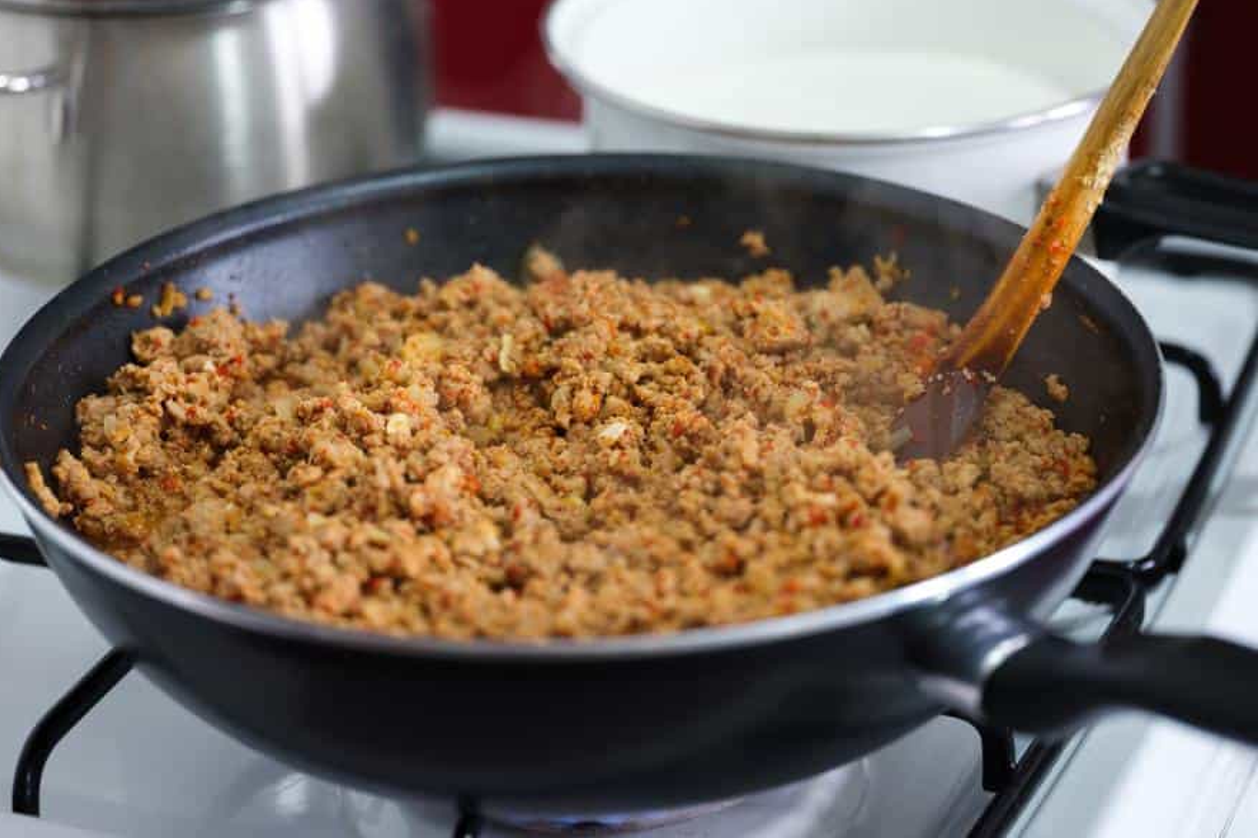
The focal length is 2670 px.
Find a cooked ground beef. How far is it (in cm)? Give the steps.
Location: (550, 458)
Edges: (29, 466), (1085, 451)
Span in the image = sqrt((1085 - 29)^2 + (466 - 451)^2) = 1056 px
True span: about 27.0 cm
Depth = focal length * true span / span in the image = 2670 * 27.0 / 1056 = 68.3 cm
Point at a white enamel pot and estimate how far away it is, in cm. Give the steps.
Location: (853, 46)
Edges: (544, 37), (1123, 59)
Span in the image = sqrt((1123 - 544)^2 + (59 - 37)^2) = 579 px
True span: about 19.3 cm
Depth = focal length * true span / span in the image = 2670 * 19.3 / 579 = 89.0 cm
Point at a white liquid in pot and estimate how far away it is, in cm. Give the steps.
Location: (856, 92)
Edges: (646, 96), (1087, 92)
Span in the image = sqrt((1087 - 646)^2 + (96 - 92)^2) = 441 px
True span: about 14.6 cm
Depth = focal length * true span / span in the image = 2670 * 14.6 / 441 = 88.4 cm
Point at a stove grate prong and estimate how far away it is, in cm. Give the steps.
Location: (63, 725)
Edges: (13, 810), (119, 648)
Span in the image = sqrt((119 - 13)^2 + (810 - 648)^2) = 194 px
True span: about 4.8 cm
Depth = focal length * true span / span in the image = 2670 * 4.8 / 194 = 66.1 cm
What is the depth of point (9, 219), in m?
0.860
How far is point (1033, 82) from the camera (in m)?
0.880
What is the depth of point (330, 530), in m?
0.636
